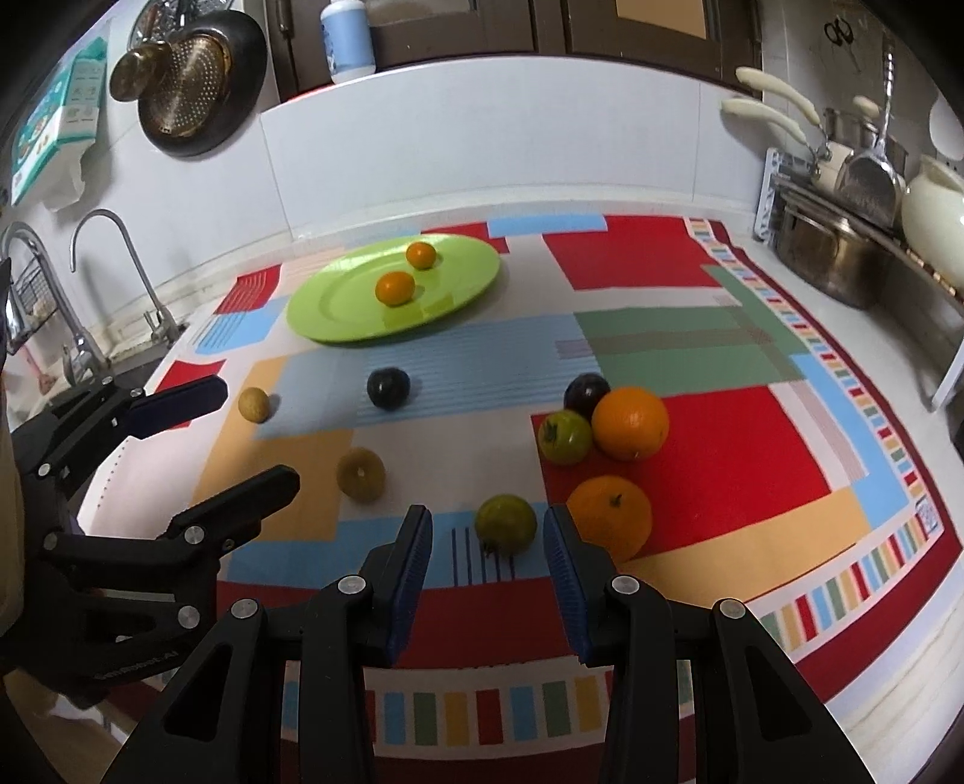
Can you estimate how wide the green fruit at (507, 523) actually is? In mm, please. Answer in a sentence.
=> The physical width of the green fruit at (507, 523) comes out to 27 millimetres.
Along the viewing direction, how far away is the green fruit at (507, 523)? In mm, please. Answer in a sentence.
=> In camera coordinates, the green fruit at (507, 523) has a depth of 153 millimetres.
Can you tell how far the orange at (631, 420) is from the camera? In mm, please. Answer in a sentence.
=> Measured from the camera, the orange at (631, 420) is 171 millimetres away.
